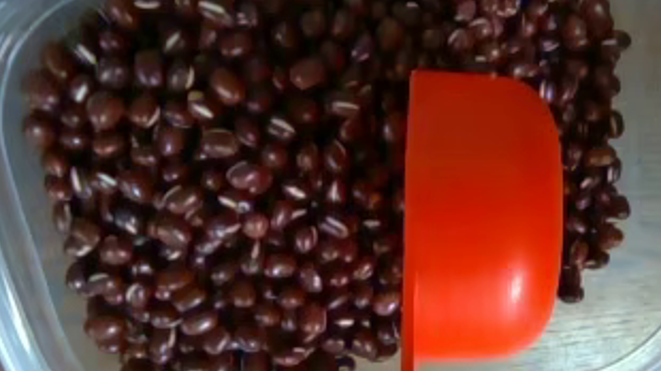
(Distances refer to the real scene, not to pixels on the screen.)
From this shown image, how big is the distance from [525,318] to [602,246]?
59mm

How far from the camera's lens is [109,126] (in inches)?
5.79

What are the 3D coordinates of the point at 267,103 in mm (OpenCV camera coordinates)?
(-12, -17, 149)

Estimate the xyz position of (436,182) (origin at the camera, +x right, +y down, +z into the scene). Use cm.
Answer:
(2.0, -0.1, 12.9)

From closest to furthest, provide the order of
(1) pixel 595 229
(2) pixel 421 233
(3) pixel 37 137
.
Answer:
(2) pixel 421 233, (3) pixel 37 137, (1) pixel 595 229

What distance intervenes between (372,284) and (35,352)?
7.2cm

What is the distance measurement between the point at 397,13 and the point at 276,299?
0.228 ft

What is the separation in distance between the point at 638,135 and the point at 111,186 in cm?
14.9

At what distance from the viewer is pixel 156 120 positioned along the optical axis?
14.8cm

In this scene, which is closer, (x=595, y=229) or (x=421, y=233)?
(x=421, y=233)

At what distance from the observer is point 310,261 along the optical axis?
6.23 inches

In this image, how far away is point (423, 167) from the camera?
0.130 meters

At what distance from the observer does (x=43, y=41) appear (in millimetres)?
143

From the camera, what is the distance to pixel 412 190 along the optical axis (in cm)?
12.9

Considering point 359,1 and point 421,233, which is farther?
point 359,1

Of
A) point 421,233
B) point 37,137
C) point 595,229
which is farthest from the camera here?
point 595,229

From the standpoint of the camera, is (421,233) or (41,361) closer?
(421,233)

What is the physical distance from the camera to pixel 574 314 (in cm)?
22.4

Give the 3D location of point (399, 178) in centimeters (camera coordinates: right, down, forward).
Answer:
(1.6, -0.2, 15.6)

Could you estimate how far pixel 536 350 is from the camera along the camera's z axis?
0.228 metres

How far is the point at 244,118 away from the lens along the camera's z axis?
149 mm

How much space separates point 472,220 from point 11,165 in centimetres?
9.0

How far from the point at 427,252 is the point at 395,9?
2.36 inches
